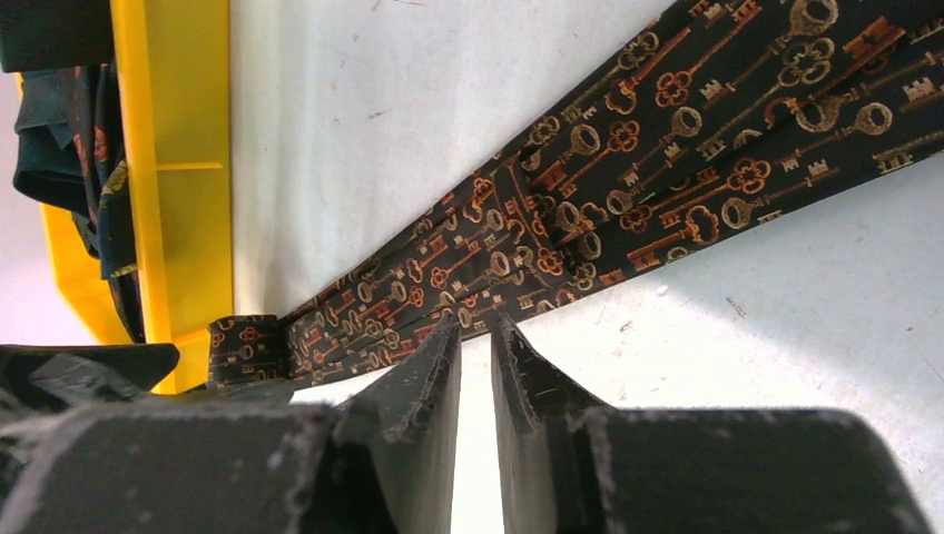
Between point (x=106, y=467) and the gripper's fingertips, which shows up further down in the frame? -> In the frame, point (x=106, y=467) appears further down.
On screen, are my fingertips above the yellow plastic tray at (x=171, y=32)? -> No.
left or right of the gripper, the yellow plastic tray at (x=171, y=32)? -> For the yellow plastic tray at (x=171, y=32), it's left.
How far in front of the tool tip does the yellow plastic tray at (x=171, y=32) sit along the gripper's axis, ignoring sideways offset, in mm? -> I'd say 187 mm.
